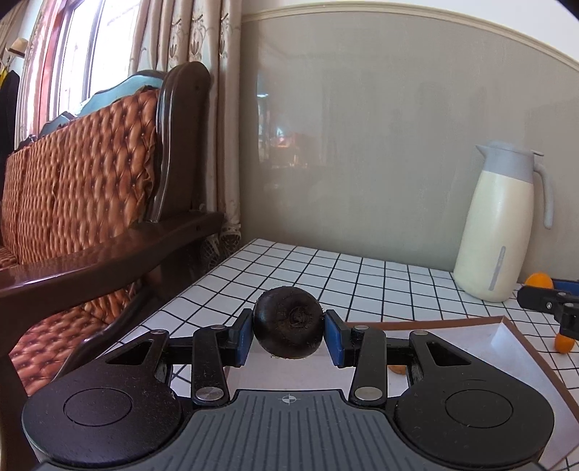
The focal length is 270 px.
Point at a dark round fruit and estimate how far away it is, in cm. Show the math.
Pixel: (288, 316)
Endpoints: (288, 286), (288, 358)
Apparent size = 358 - 286 = 72 px
Physical size ~ 3.8 cm
Distance = focal length * physical size / apparent size = 270 * 3.8 / 72 = 14.2 cm
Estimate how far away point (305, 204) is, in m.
0.591
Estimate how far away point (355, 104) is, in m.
0.483
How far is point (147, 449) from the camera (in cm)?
3.8
